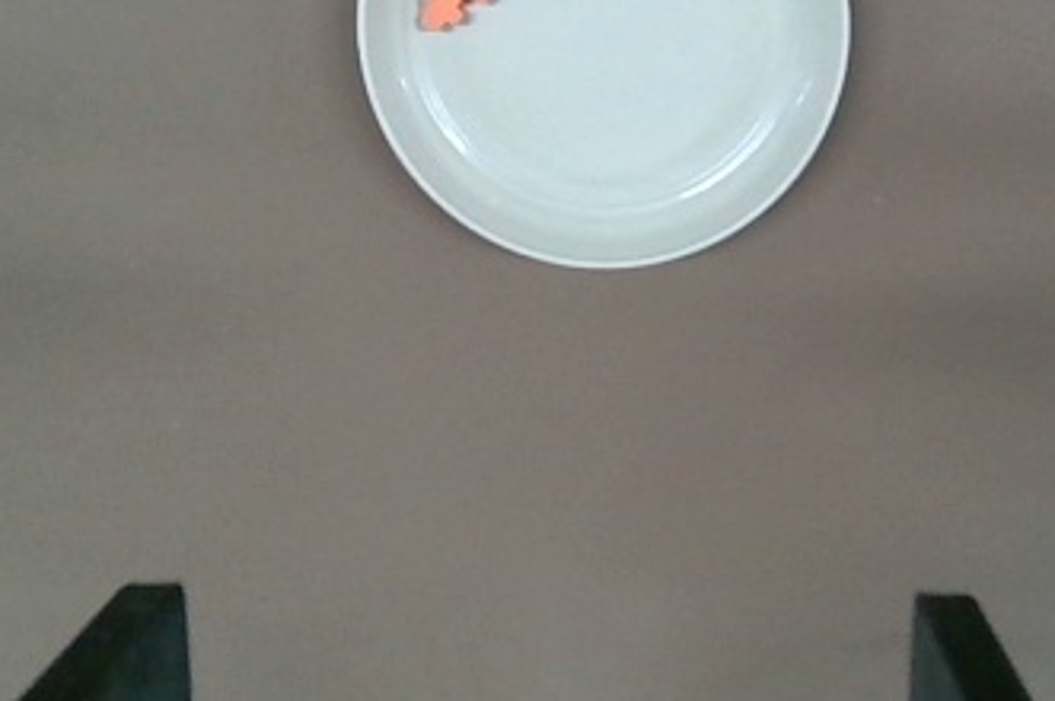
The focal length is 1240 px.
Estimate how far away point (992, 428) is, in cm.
56.2
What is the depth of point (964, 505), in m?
0.57
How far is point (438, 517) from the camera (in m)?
0.58
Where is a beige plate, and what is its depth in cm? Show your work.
Position in the image: (635, 119)
Edge pixels: (358, 25), (849, 25)
Size in pixels = 849 - 358 = 491 px
Real size: about 19.8 cm
Depth = focal length * real size / size in pixels = 1240 * 19.8 / 491 = 50.0 cm
